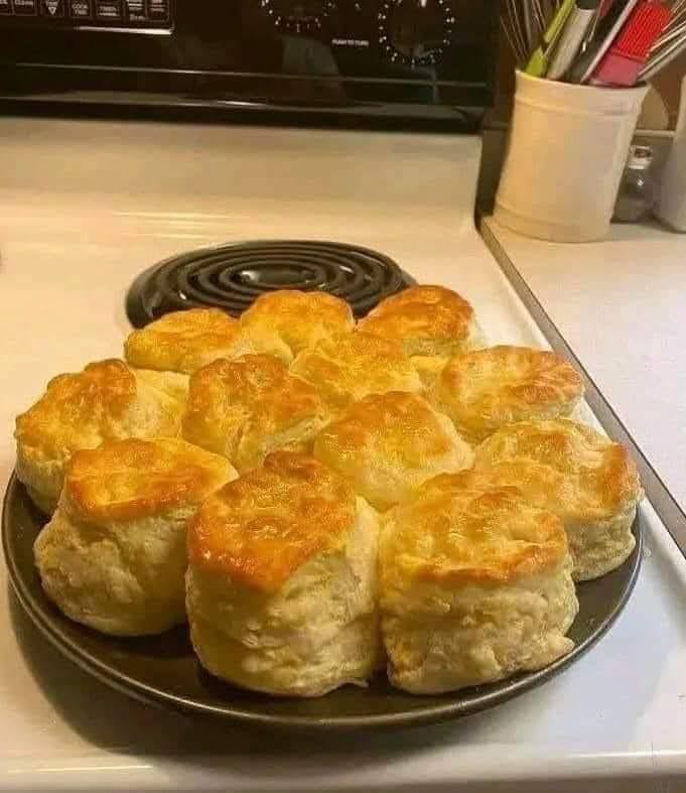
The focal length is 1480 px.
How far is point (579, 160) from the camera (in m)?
1.001
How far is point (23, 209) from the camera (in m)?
1.015
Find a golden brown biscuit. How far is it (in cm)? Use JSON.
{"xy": [285, 580], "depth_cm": 56.0}
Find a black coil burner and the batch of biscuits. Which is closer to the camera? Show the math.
Black coil burner: pixel (261, 277), depth ≈ 93.0 cm
Batch of biscuits: pixel (327, 493), depth ≈ 59.7 cm
Depths: 59.7 < 93.0
Closer to the camera: batch of biscuits
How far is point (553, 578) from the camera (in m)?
0.581
